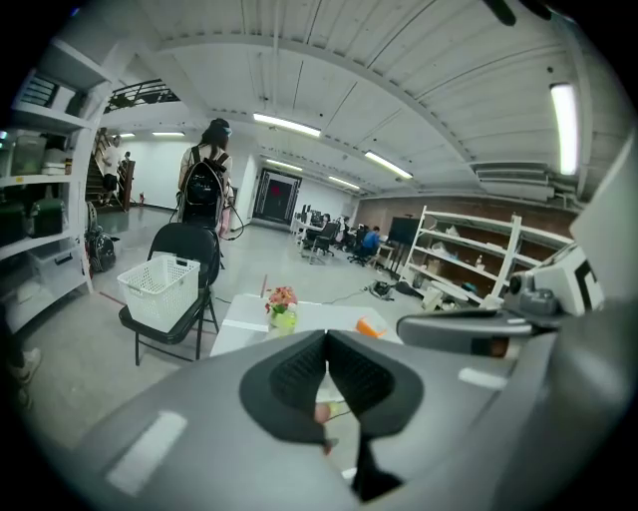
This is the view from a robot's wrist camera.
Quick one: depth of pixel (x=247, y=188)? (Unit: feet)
~14.1 feet
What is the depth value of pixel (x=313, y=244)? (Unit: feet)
~10.0 feet
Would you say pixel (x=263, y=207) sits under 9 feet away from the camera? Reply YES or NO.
NO
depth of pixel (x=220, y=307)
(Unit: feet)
~3.9 feet
